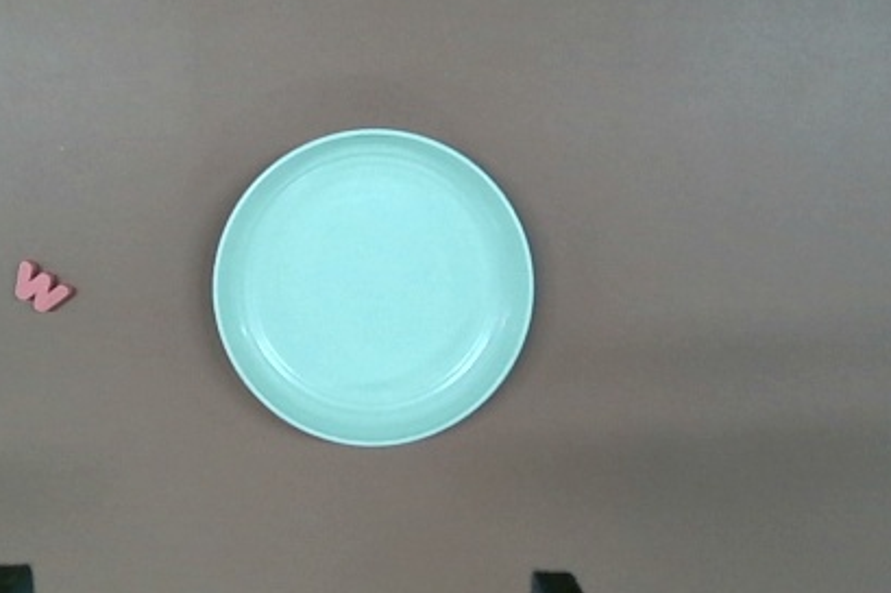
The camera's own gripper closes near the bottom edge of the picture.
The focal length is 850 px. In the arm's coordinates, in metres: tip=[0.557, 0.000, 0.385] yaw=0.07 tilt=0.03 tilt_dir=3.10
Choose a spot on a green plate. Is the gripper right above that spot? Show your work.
Green plate: pixel (371, 286)
Where the gripper would land: (339, 307)
Offset right in the picture ≈ 0.021 m
Offset up in the picture ≈ 0.014 m
Picture right, in the arm's axes = (cos(yaw), sin(yaw)) = (cos(0.07), sin(0.07)) = (0.998, 0.070)
Picture up, in the arm's axes = (-sin(yaw), cos(yaw)) = (-0.070, 0.998)
Move = offset right · picture right + offset up · picture up = 0.021 · (0.998, 0.070) + 0.014 · (-0.070, 0.998) = (0.020, 0.015) m
Target = tip + move = (0.557, 0.000) + (0.020, 0.015) = (0.577, 0.015) m
Length of the move = √(0.020² + 0.015²) = 0.025 m
Lined up (within 0.02 m)? 0.025 ≥ 0.02, so no
